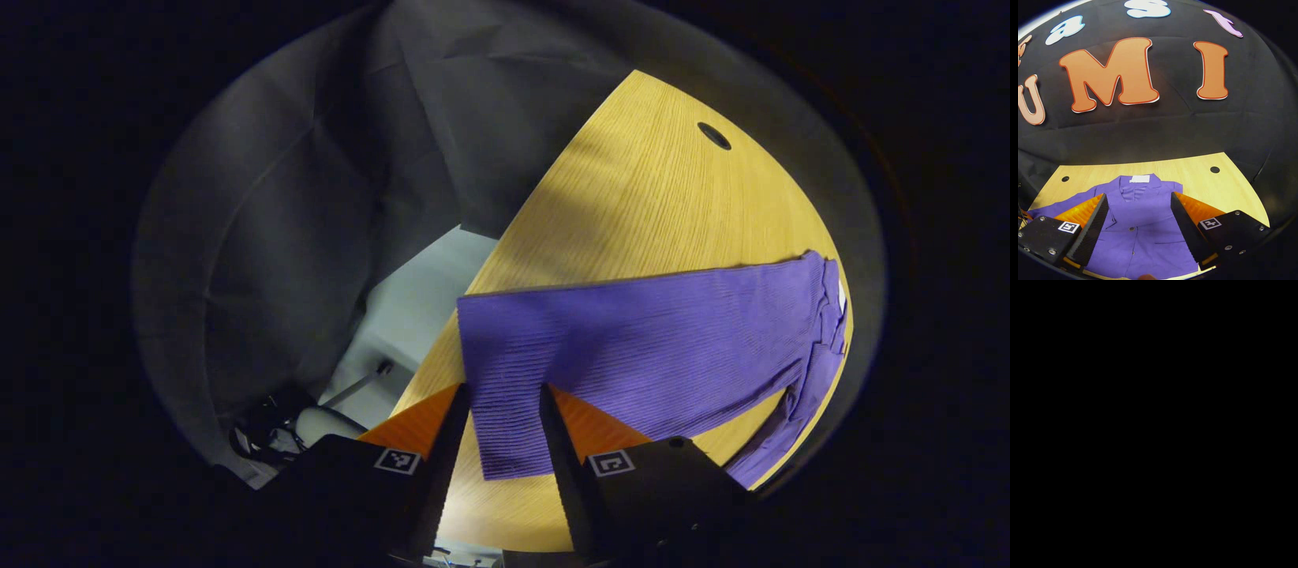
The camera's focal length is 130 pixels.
Judging by eye, the spot at pixel (1156, 210) is 398 mm from the camera.
Given the spot at pixel (1136, 87) and the garment at (1141, 229), the farther one from the lens is the spot at pixel (1136, 87).
In this photo, of the spot at pixel (1241, 157) and the spot at pixel (1176, 172), the one closer to the camera is the spot at pixel (1176, 172).
The spot at pixel (1158, 62) has a depth from the camera of 360 mm.
The spot at pixel (1067, 143) appears at a camera distance of 535 mm.
In this image, the depth of the spot at pixel (1202, 94) is roughly 454 mm.
